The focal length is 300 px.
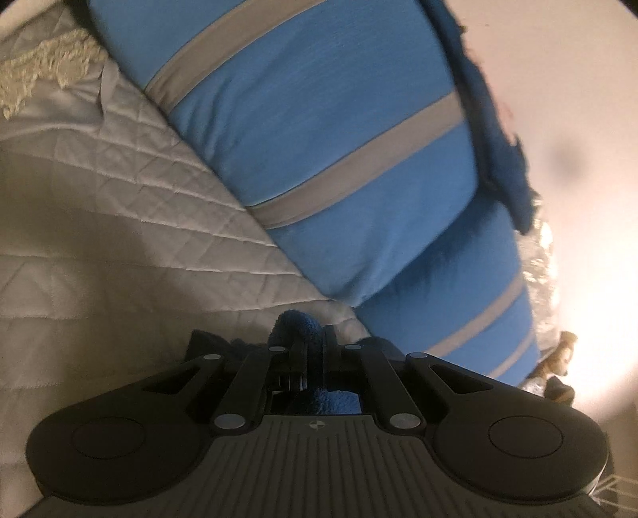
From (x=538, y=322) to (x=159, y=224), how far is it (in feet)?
3.057

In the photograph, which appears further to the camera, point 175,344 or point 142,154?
point 142,154

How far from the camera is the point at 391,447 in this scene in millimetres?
51

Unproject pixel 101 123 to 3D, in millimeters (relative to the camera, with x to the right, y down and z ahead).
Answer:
(-199, -131, 192)

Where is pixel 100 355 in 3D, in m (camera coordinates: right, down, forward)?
(-0.139, 0.057, 0.144)

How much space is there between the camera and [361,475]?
0.145 feet

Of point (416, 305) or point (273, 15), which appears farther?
point (416, 305)

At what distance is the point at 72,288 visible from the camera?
0.143 metres

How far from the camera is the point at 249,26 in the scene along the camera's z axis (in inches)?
7.74

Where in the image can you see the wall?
[578,80]

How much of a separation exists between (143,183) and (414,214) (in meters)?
0.314

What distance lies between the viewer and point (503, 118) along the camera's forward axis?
388 mm

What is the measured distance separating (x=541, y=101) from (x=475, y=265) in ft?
1.702

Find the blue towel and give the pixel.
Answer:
(297, 321)

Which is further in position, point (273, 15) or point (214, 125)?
point (214, 125)

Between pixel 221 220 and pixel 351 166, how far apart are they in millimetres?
151

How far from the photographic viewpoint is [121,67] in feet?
0.662

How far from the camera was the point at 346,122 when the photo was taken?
27.4cm

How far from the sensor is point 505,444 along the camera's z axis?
4.5cm
